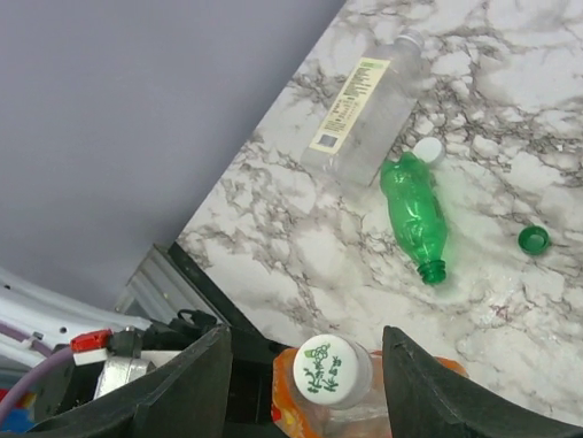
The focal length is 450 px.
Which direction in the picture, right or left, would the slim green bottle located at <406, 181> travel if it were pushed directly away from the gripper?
right

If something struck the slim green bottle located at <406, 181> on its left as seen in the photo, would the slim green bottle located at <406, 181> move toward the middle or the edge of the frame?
the edge

